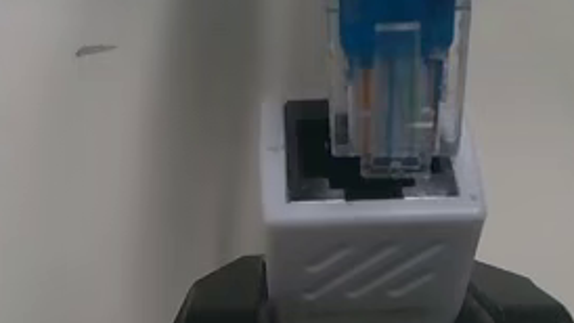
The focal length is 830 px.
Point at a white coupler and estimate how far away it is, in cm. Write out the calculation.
Pixel: (371, 263)
Opposite edges: (267, 256), (476, 245)
Span in the image = sqrt((476 - 267)**2 + (256 - 245)**2) = 209 px
Actual span ~ 1.9 cm
Depth = focal length * actual span / span in the image = 830 * 1.9 / 209 = 7.5 cm
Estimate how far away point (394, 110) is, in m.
0.073
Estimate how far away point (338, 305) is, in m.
0.083
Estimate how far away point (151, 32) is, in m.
0.144
